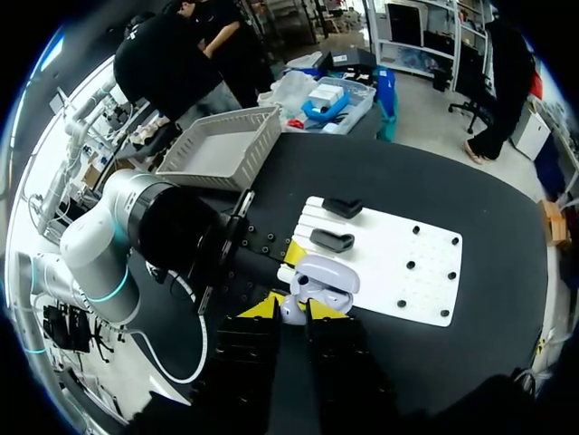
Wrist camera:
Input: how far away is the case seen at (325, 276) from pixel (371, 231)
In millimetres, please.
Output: Approximately 200 millimetres.
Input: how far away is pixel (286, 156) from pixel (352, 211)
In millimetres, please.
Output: Approximately 228 millimetres.
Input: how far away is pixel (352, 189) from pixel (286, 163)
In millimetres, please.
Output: Approximately 164 millimetres.
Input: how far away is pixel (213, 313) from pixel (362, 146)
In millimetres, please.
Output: Approximately 467 millimetres.
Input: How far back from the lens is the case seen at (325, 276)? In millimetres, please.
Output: Approximately 122 millimetres.
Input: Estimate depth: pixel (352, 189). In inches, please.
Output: Approximately 13.5 inches.
